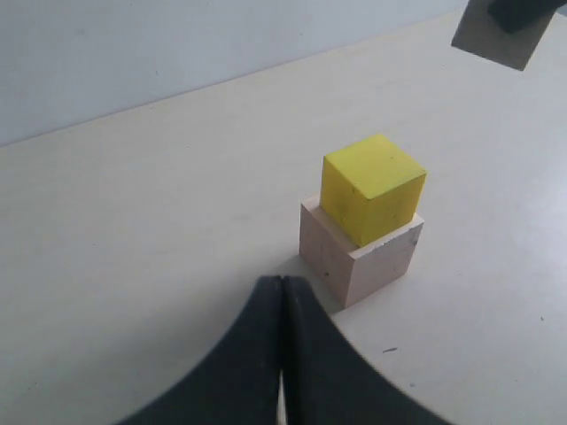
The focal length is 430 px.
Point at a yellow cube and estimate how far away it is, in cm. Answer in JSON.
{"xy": [373, 181], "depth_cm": 33.4}
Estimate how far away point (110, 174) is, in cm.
54.4
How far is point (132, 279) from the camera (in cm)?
43.6
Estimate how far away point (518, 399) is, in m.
0.358
